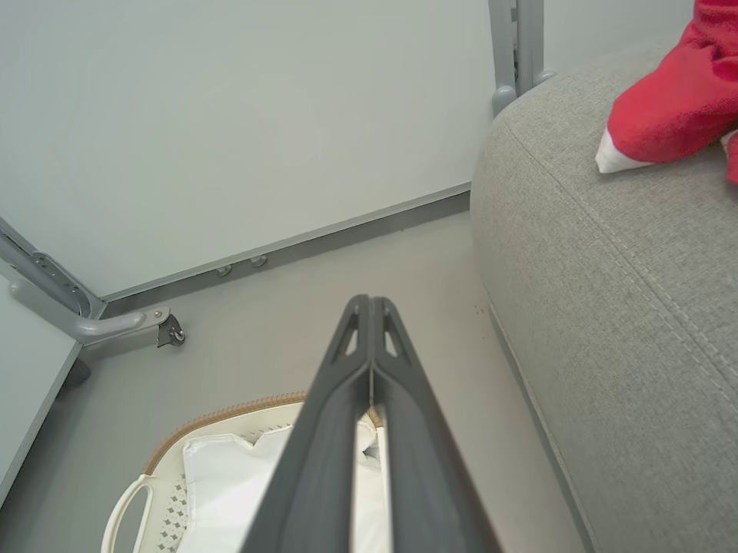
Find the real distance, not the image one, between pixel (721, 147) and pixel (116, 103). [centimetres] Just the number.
73.5
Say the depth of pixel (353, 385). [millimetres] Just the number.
75
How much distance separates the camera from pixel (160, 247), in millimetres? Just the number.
776
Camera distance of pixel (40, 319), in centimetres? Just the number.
68.9
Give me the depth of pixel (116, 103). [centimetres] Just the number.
57.7
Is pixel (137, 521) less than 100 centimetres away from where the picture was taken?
yes
